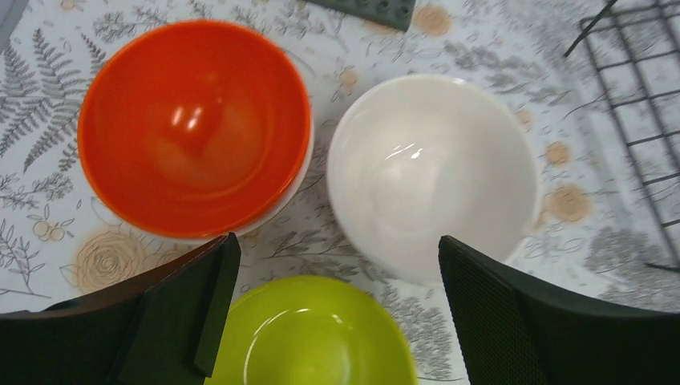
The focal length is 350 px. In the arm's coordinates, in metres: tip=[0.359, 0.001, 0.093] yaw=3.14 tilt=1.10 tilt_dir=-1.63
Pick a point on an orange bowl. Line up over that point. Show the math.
Orange bowl: pixel (194, 123)
Going straight down, the gripper lands at: (324, 252)
Offset right in the image ~ -0.080 m
Offset up in the image ~ 0.072 m
Image right, in the arm's axes = (cos(yaw), sin(yaw)) = (cos(3.14), sin(3.14)) = (-1.000, 0.002)
Image up, in the arm's axes = (-sin(yaw), cos(yaw)) = (-0.002, -1.000)
Move = offset right * image right + offset up * image up = -0.080 * (-1.000, 0.002) + 0.072 * (-0.002, -1.000) = (0.080, -0.072) m
New position = tip + move = (0.359, 0.001) + (0.080, -0.072) = (0.439, -0.071) m
Distance to move = sqrt(0.080**2 + (-0.072)**2) = 0.108 m
Lined up before moving (within 0.02 m)? 0.108 >= 0.02, so no
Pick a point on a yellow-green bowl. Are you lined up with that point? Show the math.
Yellow-green bowl: pixel (310, 334)
Going straight down, the gripper lands at: (324, 252)
Offset right in the image ~ -0.008 m
Offset up in the image ~ -0.050 m
Image right, in the arm's axes = (cos(yaw), sin(yaw)) = (cos(3.14), sin(3.14)) = (-1.000, 0.002)
Image up, in the arm's axes = (-sin(yaw), cos(yaw)) = (-0.002, -1.000)
Move = offset right * image right + offset up * image up = -0.008 * (-1.000, 0.002) + (-0.050) * (-0.002, -1.000) = (0.008, 0.050) m
New position = tip + move = (0.359, 0.001) + (0.008, 0.050) = (0.367, 0.051) m
Distance to move = sqrt(0.008**2 + 0.050**2) = 0.051 m
Lined up (within 0.02 m)? 0.051 >= 0.02, so no
